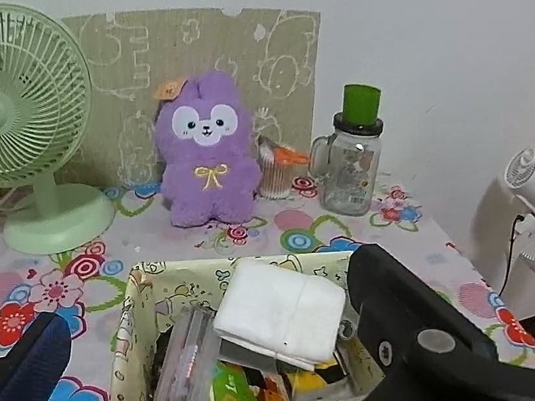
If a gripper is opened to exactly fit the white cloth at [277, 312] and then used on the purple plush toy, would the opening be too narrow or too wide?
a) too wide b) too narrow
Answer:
b
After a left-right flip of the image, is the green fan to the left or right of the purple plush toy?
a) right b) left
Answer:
a
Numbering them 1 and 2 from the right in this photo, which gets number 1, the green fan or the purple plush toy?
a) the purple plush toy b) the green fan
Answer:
a
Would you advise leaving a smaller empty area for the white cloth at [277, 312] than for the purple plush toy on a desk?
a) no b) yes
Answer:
b
